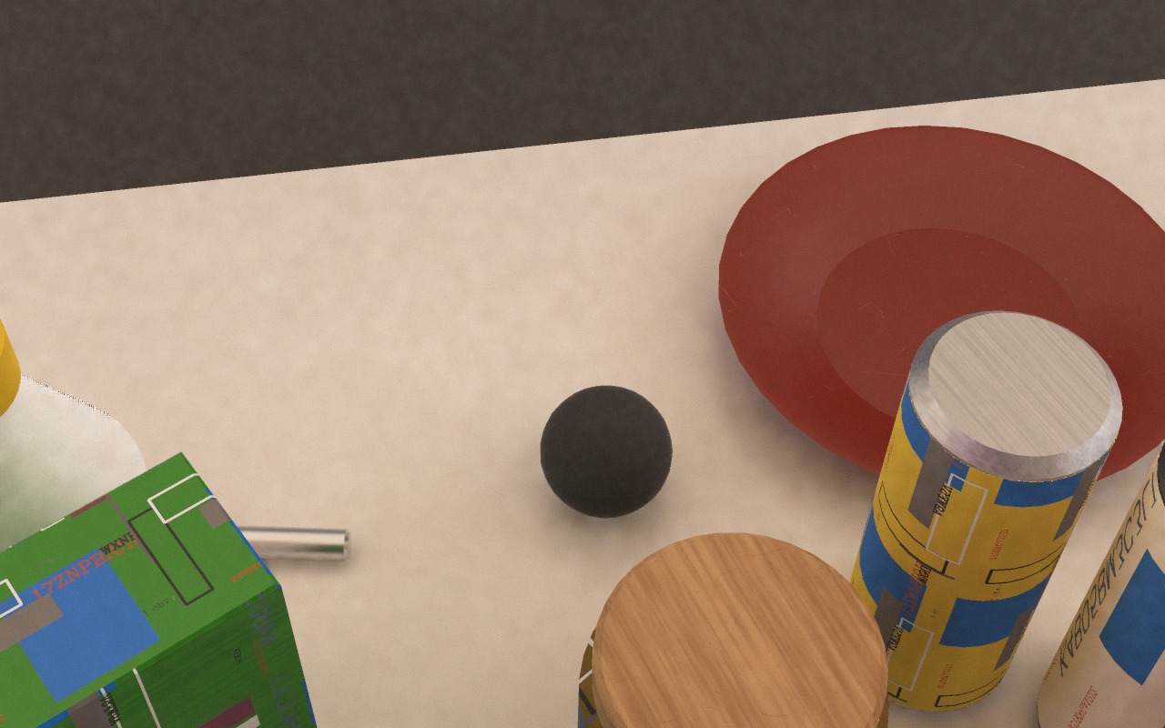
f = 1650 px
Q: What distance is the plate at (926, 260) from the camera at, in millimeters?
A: 609 millimetres
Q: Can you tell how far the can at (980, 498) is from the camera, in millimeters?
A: 407 millimetres
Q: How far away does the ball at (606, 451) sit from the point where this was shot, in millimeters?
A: 511 millimetres
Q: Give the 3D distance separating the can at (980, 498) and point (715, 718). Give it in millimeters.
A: 85 millimetres
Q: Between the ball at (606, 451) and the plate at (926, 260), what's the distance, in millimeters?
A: 168 millimetres
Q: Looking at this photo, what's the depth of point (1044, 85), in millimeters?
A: 1178 millimetres
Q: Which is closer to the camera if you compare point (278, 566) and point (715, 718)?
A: point (715, 718)
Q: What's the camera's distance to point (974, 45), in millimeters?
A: 1135 millimetres
